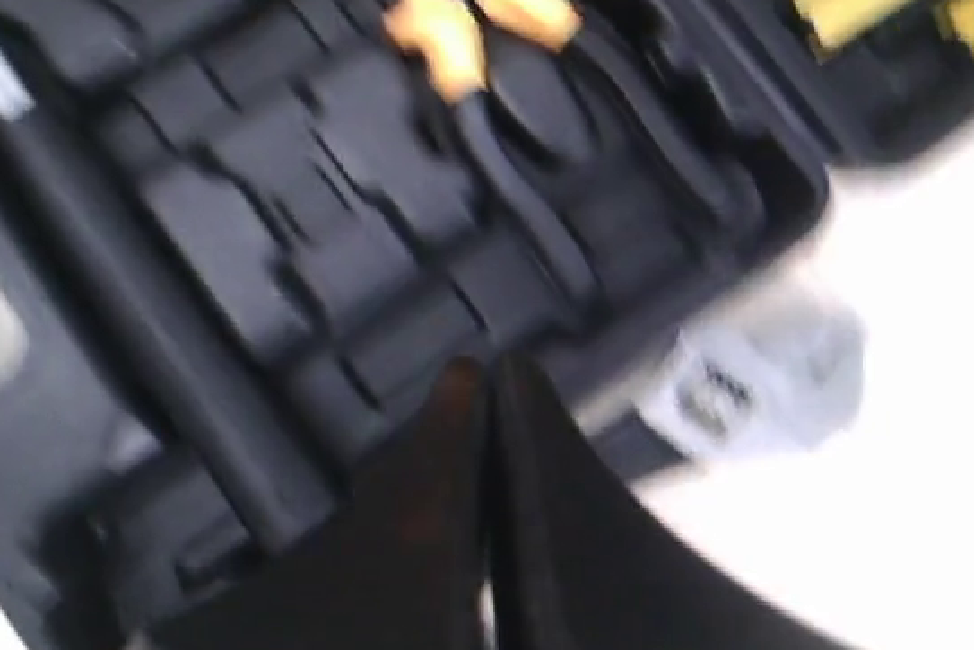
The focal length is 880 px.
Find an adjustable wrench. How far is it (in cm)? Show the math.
Location: (756, 379)
Edge pixels: (728, 319), (785, 451)
Size in pixels = √((785 − 728)² + (451 − 319)²) = 144 px
True size ≈ 3.7 cm
Depth = focal length × true size / size in pixels = 880 × 3.7 / 144 = 22.6 cm
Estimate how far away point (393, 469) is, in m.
0.086
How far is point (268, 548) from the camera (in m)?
0.211
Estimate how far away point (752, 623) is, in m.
0.060
